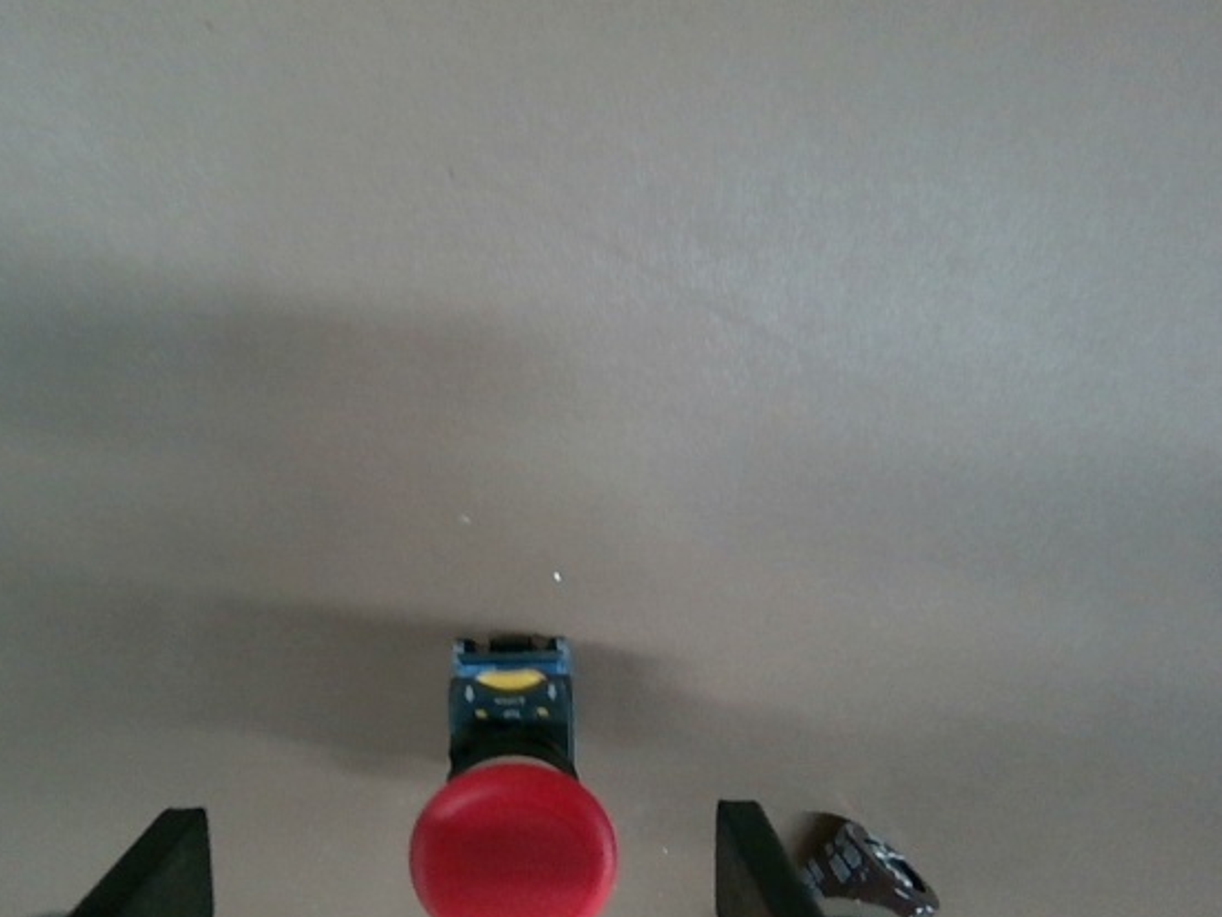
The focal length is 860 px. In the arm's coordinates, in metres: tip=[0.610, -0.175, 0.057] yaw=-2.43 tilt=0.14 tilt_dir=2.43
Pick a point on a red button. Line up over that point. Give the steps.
Red button: at (511, 842)
Where the gripper would land: (468, 823)
Error right in the image ≈ 0.009 m
Error up in the image ≈ 0.004 m
Image right, in the arm's axes = (cos(yaw), sin(yaw)) = (cos(-2.43), sin(-2.43)) = (-0.757, -0.653)
Image up, in the arm's axes = (-sin(yaw), cos(yaw)) = (0.653, -0.757)
Move = error right × image right + error up × image up = 0.009 × (-0.757, -0.653) + 0.004 × (0.653, -0.757) = (-0.004, -0.009) m
Goal = tip + move = (0.610, -0.175) + (-0.004, -0.009) = (0.606, -0.184) m
Length of the move = √((-0.004)² + (-0.009)²) = 0.010 m
Lined up to begin with (within 0.02 m)? 0.010 < 0.02, so yes
